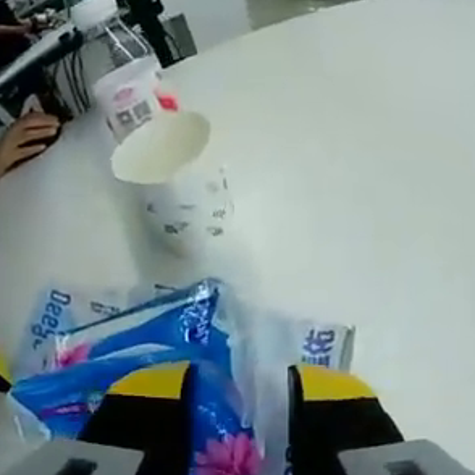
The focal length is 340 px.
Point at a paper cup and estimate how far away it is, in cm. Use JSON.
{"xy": [181, 188], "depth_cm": 18.0}
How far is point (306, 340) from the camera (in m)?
0.160
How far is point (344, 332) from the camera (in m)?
0.153
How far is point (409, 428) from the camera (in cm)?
12.3
